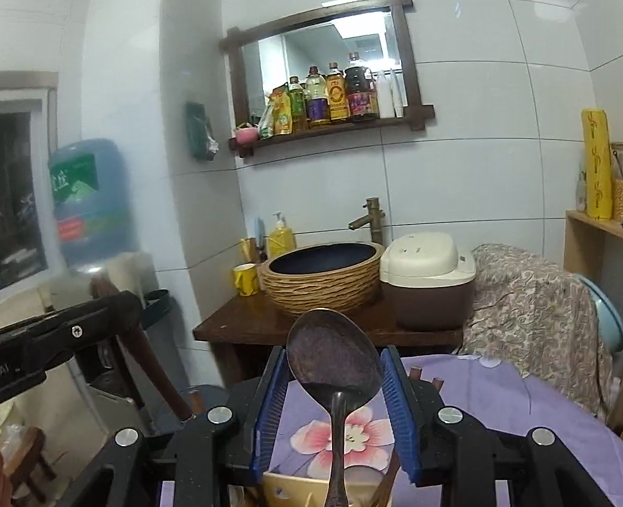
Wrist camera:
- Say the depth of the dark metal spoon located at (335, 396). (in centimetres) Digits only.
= 10.5
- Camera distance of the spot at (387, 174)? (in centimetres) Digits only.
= 110.5
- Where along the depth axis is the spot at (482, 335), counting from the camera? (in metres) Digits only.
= 0.676
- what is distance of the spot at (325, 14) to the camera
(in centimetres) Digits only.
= 95.2
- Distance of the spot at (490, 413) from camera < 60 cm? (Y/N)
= Y.
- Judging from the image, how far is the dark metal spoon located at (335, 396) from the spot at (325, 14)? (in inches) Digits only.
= 50.1
